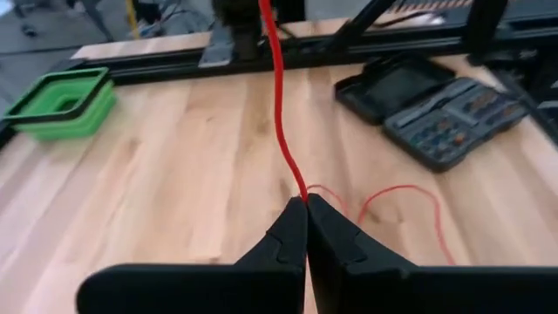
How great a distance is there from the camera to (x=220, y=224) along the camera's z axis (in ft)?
0.96

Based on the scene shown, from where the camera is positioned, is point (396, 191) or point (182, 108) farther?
point (182, 108)

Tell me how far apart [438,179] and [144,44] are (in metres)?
0.61

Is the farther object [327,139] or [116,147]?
[116,147]

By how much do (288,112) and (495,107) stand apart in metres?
0.26

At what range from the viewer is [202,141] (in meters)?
0.38

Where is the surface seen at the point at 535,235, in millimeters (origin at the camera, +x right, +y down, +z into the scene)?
(226, 67, 249)

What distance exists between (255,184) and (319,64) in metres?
0.25

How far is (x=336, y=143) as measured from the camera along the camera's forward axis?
35.0cm

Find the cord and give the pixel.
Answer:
(302, 189)

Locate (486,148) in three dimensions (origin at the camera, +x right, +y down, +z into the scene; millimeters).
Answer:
(233, -13, 318)

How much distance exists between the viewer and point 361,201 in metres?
0.29

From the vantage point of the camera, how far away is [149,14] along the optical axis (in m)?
2.10

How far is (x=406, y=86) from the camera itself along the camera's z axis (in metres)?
0.40

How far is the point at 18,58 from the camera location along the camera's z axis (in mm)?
2382

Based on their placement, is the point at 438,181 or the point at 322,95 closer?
the point at 438,181

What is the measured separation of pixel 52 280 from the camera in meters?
0.27

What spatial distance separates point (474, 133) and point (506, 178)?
2.24 inches

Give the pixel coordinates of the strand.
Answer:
(279, 104)
